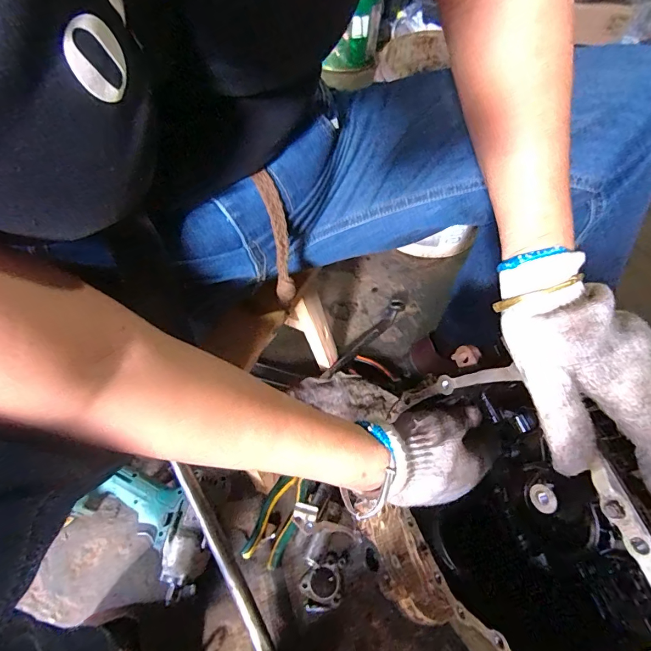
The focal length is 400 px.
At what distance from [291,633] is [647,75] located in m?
0.662

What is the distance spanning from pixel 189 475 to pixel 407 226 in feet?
1.276

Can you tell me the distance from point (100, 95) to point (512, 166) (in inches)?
9.30

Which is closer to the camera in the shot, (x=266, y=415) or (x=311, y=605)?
(x=266, y=415)

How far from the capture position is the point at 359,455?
0.930 ft

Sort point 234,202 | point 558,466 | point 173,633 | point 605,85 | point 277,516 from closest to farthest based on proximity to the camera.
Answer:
point 558,466
point 234,202
point 605,85
point 173,633
point 277,516

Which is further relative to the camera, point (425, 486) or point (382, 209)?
point (382, 209)

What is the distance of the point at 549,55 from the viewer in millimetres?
239

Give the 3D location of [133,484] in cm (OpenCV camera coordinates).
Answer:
(-24.6, 20.3, 51.0)

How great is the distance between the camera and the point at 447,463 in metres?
0.308

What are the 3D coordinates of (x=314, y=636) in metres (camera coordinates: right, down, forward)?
(-0.013, 0.361, 0.463)

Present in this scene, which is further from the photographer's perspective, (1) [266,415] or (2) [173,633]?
(2) [173,633]

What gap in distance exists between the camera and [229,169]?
28.7 centimetres

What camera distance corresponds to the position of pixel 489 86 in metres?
0.257

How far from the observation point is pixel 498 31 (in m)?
0.242

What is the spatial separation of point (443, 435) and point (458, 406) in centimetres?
6.4

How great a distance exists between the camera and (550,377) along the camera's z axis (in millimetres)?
242

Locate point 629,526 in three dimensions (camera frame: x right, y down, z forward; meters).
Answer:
(0.173, 0.114, 0.228)

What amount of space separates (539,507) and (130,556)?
496 mm

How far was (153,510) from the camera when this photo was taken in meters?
0.498

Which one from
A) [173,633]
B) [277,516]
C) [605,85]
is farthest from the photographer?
[277,516]

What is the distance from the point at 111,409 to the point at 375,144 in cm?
32.1

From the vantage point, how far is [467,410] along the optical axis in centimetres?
36.8
